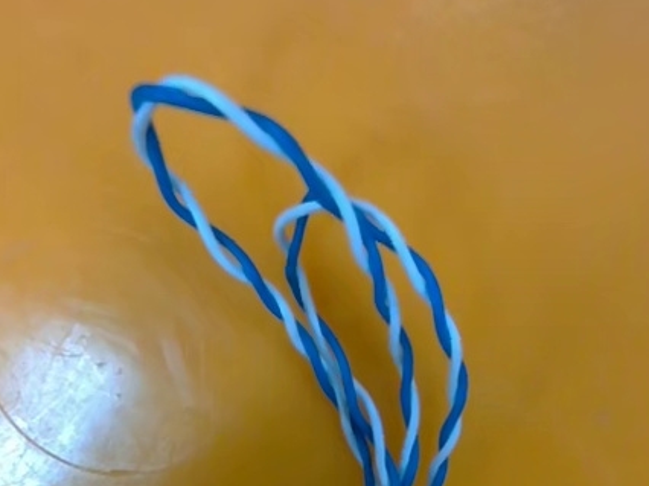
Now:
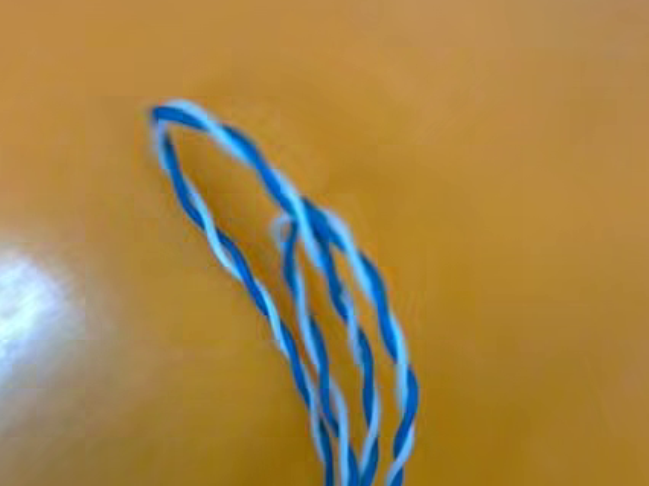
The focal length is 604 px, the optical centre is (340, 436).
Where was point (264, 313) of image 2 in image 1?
moved
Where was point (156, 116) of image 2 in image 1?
moved
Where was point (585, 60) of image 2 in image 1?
[459, 107]
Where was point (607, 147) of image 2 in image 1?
[508, 190]
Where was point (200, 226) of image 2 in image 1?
moved
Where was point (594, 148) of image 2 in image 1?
[494, 195]
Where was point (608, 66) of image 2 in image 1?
[486, 108]
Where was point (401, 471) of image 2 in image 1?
moved
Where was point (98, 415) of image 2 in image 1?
out of view
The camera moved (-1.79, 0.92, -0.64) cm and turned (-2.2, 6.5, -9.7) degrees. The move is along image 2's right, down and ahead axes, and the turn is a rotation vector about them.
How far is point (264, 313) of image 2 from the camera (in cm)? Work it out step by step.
Match in image 1: it moved, so can't triangulate
Depth by eye ≈ 8.3 cm
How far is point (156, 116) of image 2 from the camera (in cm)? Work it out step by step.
Match in image 1: it moved, so can't triangulate
Depth by eye ≈ 7.3 cm
